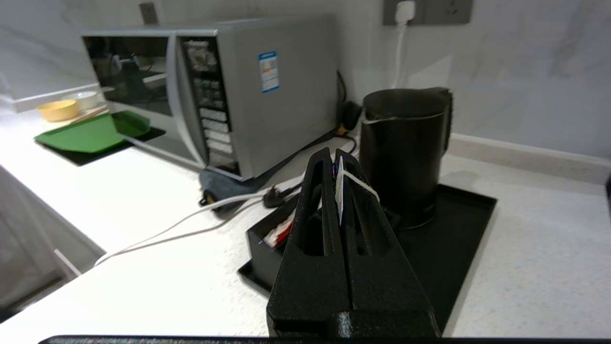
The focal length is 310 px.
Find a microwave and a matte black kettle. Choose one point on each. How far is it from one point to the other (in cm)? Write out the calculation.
Microwave: at (227, 81), depth ≈ 48.0 cm
Matte black kettle: at (406, 128), depth ≈ 39.6 cm
Gap in the image plane ≈ 26.3 cm
Depth gap = 48.0 - 39.6 = 8.4 cm
Straight-line distance = sqrt(gap in the image plane^2 + depth gap^2) = sqrt(26.3^2 + 8.4^2) = 27.6 cm
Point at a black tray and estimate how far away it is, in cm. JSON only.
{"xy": [440, 244], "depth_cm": 43.5}
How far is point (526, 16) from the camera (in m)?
0.508
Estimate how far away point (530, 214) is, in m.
0.486
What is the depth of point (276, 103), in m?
0.582
